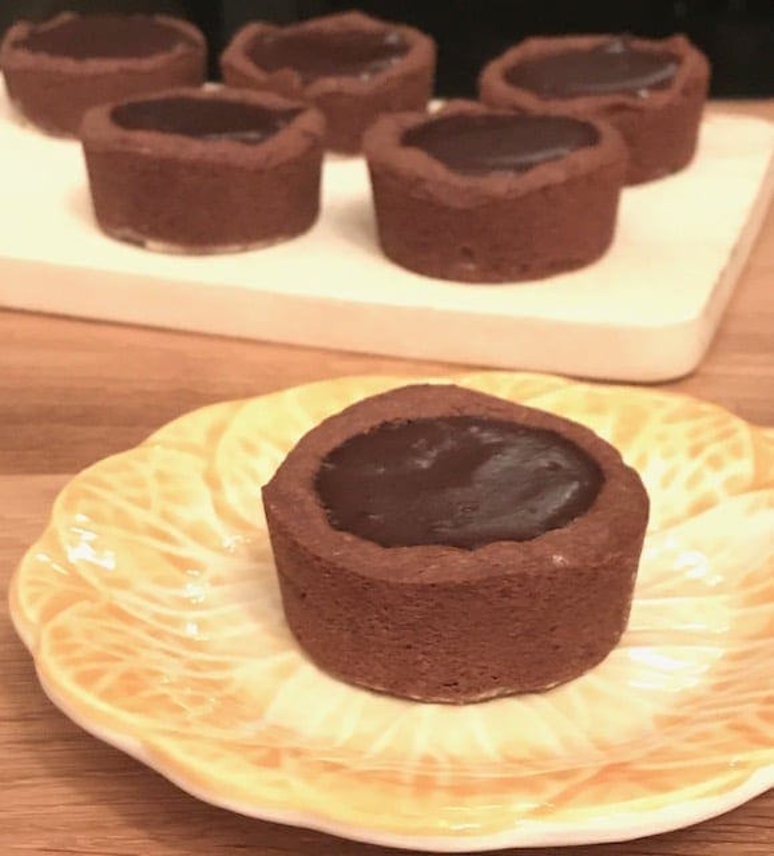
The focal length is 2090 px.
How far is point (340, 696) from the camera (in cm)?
37.6
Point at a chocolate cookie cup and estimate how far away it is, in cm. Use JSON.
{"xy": [453, 546], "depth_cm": 36.7}
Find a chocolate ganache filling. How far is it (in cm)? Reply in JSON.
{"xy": [455, 483], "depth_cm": 38.2}
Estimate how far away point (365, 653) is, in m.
0.377
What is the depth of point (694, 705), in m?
0.365
